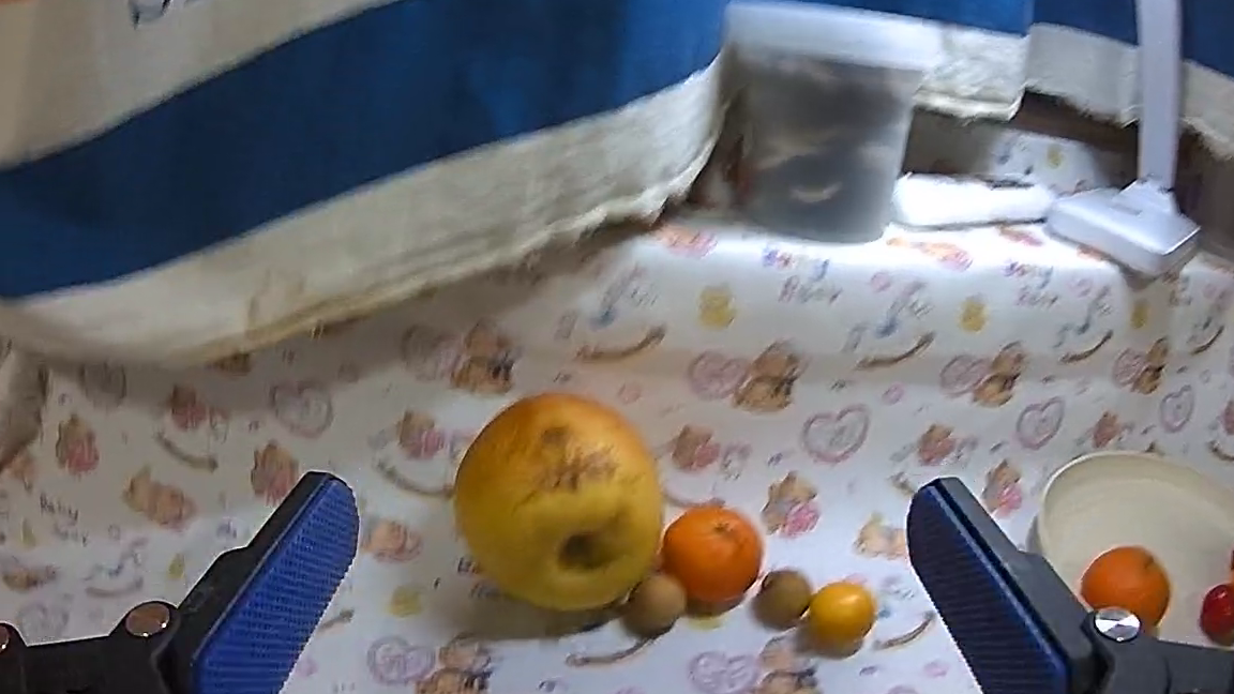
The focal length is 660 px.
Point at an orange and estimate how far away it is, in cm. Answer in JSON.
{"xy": [711, 547], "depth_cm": 26.2}
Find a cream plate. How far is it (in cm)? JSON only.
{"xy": [1103, 499], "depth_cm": 30.6}
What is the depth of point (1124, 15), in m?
0.306
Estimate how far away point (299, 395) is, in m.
0.288
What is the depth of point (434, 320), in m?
0.287
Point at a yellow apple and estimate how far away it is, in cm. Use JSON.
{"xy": [556, 494], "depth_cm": 23.1}
